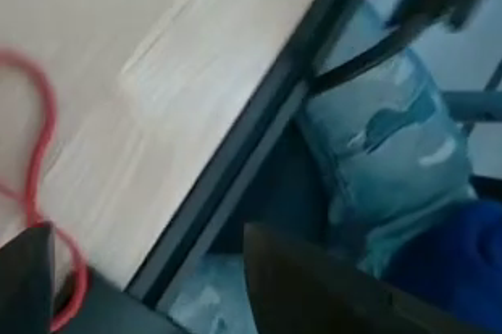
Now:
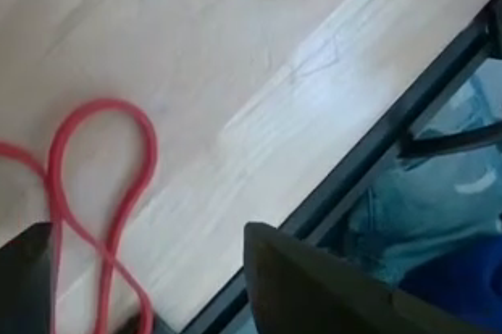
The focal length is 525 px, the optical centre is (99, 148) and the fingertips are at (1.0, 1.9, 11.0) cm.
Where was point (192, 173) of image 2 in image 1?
[100, 118]
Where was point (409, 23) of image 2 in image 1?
out of view
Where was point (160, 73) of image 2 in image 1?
[44, 25]
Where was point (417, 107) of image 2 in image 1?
[313, 42]
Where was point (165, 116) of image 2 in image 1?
[58, 65]
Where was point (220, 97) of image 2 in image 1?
[110, 43]
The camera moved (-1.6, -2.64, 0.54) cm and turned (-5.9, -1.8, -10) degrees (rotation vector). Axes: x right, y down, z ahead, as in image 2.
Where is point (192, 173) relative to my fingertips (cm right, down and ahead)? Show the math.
Match in image 1: (100, 118)
Lens distortion: small
Corrected for the turn = (100, 118) rotated by (5.9, 1.8, 10) degrees = (127, 66)
Parallax in y = 66 − 173 = -107 px
Pixels from centre = 66 − 148 = -82 px
Depth = (focal length × move down − pixels from centre × move ahead) ÷ parallax = (525 × (-2.64) − (-82) × 0.54) ÷ (-107) = (-1386 − (-44.28)) ÷ (-107) = -1341.72 ÷ (-107) = 12.5 cm
Right of the camera = (x − centre x) × depth ÷ focal length = (192 − 99) × 12.5 ÷ 525 = 2.2 cm
Down from the camera = (y − centre y) × depth ÷ focal length = (173 − 148) × 12.5 ÷ 525 = 0.6 cm
Offset = (right, down, depth) − fingertips = (2.2, 0.6, 12.5) − (1.0, 1.9, 11.0) = (1.2, -1.3, 1.5) cm
Would closing now pinch that exact spot? no
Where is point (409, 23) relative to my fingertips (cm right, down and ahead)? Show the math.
Match in image 1: out of view, so can't triangulate
Depth by eye ≈ 14.3 cm
Right of the camera = (x − centre x) × depth ÷ focal length = (409 − 99) × 14.3 ÷ 525 = 8.4 cm
Down from the camera = (y − centre y) × depth ÷ focal length = (23 − 148) × 14.3 ÷ 525 = -3.4 cm
Offset = (right, down, depth) − fingertips = (8.4, -3.4, 14.3) − (1.0, 1.9, 11.0) = (7.4, -5.3, 3.3) cm
Would closing now pinch that exact spot? no
